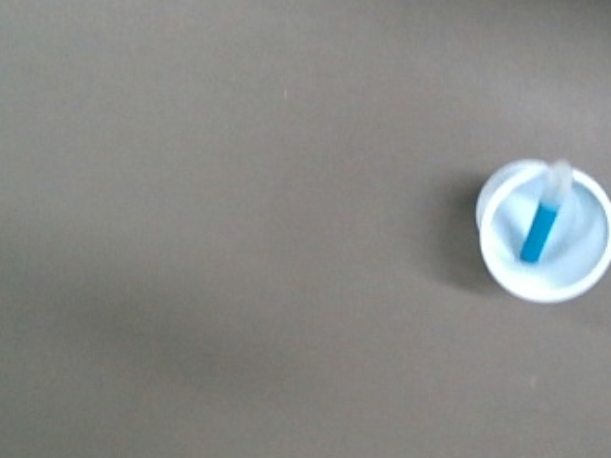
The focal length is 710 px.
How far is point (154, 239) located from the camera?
0.60m

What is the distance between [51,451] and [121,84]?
32.5 cm

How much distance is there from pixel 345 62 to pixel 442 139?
97 millimetres

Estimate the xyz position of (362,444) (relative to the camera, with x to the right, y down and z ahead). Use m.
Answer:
(0.049, 0.185, 0.599)

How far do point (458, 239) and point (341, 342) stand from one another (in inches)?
5.08

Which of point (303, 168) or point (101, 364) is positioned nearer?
point (303, 168)

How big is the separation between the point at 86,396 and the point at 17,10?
324 millimetres

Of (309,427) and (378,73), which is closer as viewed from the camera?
(378,73)

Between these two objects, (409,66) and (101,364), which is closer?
(409,66)

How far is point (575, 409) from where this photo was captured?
570mm

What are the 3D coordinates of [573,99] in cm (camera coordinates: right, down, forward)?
(21.0, -10.2, 53.9)

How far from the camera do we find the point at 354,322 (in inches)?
23.04

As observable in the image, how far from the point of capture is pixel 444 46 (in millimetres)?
547

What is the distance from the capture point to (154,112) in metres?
0.58

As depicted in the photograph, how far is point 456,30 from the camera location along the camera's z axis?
1.785ft

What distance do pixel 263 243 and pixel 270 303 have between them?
0.167ft

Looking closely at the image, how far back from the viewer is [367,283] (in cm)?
58.0

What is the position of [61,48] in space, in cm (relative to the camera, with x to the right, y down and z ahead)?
(-19.4, -14.4, 58.6)

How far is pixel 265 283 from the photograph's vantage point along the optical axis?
0.59m

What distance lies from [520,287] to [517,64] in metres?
0.18

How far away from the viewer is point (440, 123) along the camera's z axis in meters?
0.56
